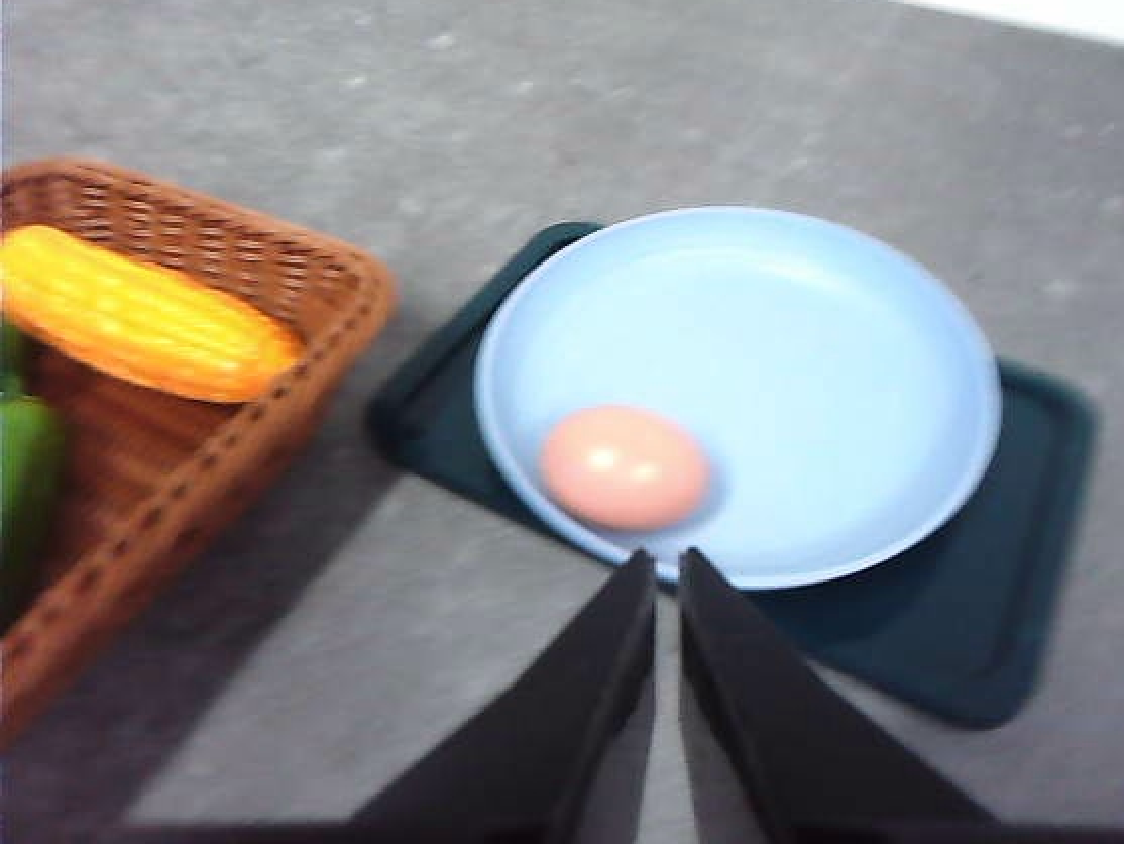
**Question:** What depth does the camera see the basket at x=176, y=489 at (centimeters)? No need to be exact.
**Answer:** It's about 27 cm away.

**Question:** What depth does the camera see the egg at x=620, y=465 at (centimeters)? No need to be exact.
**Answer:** It's about 30 cm away.

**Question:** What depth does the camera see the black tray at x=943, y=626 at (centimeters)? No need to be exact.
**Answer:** It's about 31 cm away.

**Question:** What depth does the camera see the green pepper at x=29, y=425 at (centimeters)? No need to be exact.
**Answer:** It's about 31 cm away.

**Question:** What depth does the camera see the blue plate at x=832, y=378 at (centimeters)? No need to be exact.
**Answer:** It's about 38 cm away.

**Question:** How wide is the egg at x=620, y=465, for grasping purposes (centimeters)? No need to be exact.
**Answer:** About 4 cm across.

